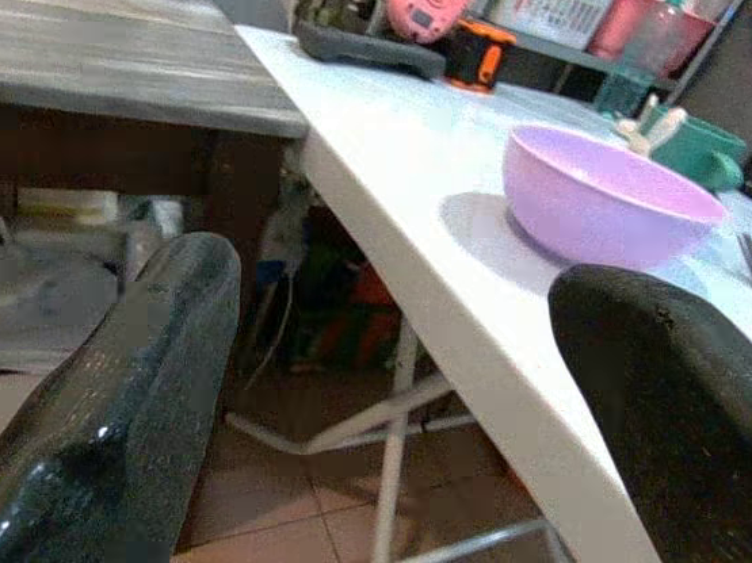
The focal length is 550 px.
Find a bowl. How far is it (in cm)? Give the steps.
Location: (591, 200)
Edge pixels: (503, 172), (701, 240)
Size in the image = √((701 - 503)² + (240 - 172)²) = 209 px
Real size ≈ 12.2 cm
Distance from the camera = focal length · real size / size in the image = 550 · 12.2 / 209 = 32.1 cm
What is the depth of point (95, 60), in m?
0.422
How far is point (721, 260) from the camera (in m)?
0.478
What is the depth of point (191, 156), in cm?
43.4
